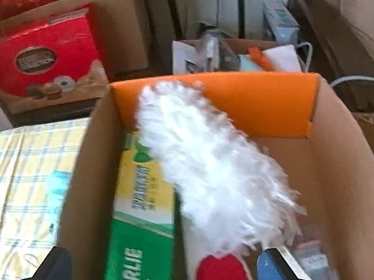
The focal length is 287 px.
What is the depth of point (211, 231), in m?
0.22
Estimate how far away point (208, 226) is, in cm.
21.6
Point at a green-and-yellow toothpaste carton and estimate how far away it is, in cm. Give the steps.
Pixel: (142, 264)
Edge pixels: (108, 246), (173, 250)
Size in the image = sqrt((173 - 108)^2 + (250 - 246)^2) = 65 px
Actual size ≈ 5.6 cm
Distance from the camera = focal length * actual size / size in the image = 287 * 5.6 / 65 = 24.7 cm
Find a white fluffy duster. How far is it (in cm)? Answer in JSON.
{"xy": [214, 167], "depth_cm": 21.9}
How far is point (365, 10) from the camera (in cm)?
55.6
